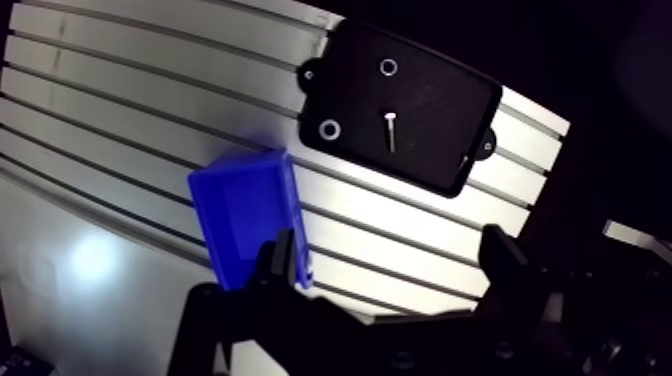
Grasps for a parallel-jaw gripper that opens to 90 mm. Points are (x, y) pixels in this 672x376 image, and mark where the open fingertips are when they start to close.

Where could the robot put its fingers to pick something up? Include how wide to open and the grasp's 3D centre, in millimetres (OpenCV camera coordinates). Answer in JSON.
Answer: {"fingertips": [[375, 133], [405, 129]], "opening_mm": 34, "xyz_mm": [77, -68, 423]}

